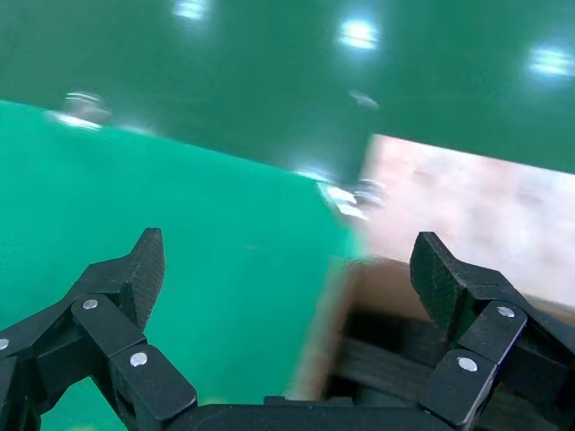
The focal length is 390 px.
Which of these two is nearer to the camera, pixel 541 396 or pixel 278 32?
pixel 541 396

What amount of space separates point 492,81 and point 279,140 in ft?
1.064

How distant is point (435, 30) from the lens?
0.631 meters

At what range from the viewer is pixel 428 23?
0.637 meters

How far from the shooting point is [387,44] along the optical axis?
0.641m

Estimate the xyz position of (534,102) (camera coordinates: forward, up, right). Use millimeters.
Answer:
(577, 161, 351)

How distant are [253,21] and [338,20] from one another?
14.9cm

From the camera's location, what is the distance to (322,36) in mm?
666

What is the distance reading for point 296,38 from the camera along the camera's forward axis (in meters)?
0.674

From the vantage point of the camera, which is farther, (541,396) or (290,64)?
(290,64)

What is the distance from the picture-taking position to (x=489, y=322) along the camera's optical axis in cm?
9.9

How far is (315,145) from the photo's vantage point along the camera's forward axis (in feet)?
2.001

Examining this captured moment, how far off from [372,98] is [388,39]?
0.111 m

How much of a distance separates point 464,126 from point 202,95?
0.419m

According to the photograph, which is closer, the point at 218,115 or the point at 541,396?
the point at 541,396

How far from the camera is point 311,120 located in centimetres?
62.0

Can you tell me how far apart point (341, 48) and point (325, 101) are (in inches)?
3.92

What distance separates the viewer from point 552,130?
561mm

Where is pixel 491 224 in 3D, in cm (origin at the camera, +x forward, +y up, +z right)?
(53.5, -1.2, 27.1)

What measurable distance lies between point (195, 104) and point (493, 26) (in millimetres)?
486

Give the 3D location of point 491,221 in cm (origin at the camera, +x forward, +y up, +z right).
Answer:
(53.6, -0.8, 27.2)
